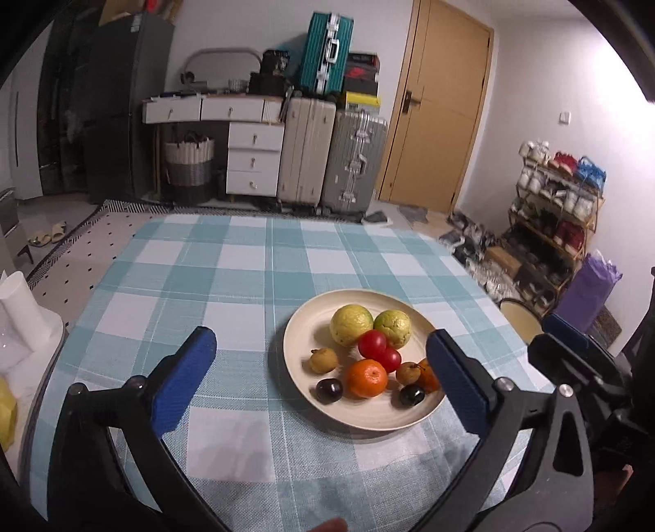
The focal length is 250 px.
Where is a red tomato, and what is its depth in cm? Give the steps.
Position in the image: (371, 344)
Opposite edges: (361, 355), (382, 333)
Size in the image = √((382 − 361)² + (355 − 333)²) = 30 px
Actual size ≈ 3.6 cm
Distance from the camera = focal length × actual size ÷ size in the image = 250 × 3.6 ÷ 30 = 30.0 cm
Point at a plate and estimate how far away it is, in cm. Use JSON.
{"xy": [308, 329], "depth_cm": 33.8}
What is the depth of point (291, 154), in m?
1.689
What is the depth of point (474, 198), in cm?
242.2
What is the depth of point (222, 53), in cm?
151.9
